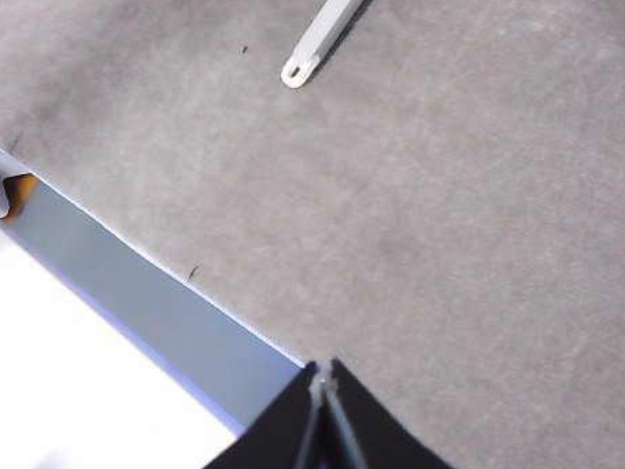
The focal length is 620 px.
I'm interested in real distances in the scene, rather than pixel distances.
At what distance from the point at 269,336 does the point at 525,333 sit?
13.9 centimetres

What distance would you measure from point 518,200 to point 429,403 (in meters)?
0.111

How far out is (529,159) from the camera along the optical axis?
1.034ft

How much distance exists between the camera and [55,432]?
397mm

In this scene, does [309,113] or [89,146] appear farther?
[89,146]

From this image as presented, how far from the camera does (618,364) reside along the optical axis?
268 mm

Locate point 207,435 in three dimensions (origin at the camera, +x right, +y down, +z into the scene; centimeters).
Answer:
(-5.9, 11.4, 34.7)

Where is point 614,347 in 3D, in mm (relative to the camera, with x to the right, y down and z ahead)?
(134, 50, 271)

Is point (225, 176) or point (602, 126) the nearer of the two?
point (602, 126)

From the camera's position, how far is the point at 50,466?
39.0cm

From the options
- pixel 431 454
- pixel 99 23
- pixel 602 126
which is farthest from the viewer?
pixel 99 23

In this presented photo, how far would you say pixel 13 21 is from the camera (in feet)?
1.846

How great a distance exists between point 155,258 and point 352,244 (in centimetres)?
13.9

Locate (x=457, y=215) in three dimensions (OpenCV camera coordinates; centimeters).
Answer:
(7.6, -1.0, 32.3)

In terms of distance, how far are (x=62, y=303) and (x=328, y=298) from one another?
0.203 meters

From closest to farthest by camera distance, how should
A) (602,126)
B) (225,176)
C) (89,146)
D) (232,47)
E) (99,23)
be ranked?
(602,126) < (225,176) < (232,47) < (89,146) < (99,23)

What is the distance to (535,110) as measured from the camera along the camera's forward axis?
32.2 cm

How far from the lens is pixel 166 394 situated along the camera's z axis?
0.369 metres

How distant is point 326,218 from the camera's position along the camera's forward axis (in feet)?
1.171

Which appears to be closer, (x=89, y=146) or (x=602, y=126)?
(x=602, y=126)

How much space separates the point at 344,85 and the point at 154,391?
0.719ft

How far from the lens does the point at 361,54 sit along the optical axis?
383 millimetres

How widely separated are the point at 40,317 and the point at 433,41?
12.55 inches
